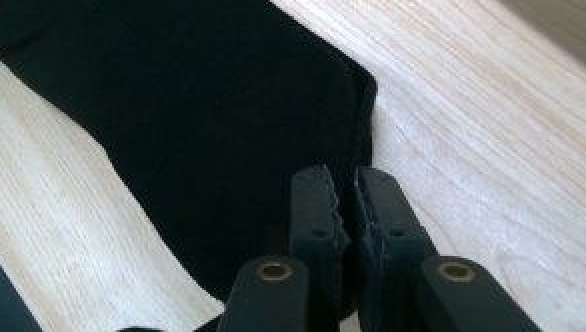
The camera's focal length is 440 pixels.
Depth to the point at (x=109, y=257), please. (Unit: m) Round it.
Approximately 0.16m.
What is the depth value of the point at (x=103, y=107)? (Unit: m) Round it.
0.17m.
What is the depth value of the point at (x=97, y=241)? (Unit: m) Round it.
I'd estimate 0.16m.
The point at (x=347, y=39) is how far from the point at (x=121, y=67)? (Unit: m) Round it.
Close to 0.08m.
how far the point at (x=103, y=107) from the point at (x=97, y=241)
(Unit: m) Round it.
Close to 0.05m.
Range to the point at (x=121, y=67)? (Unit: m) Round it.
0.17m or so.
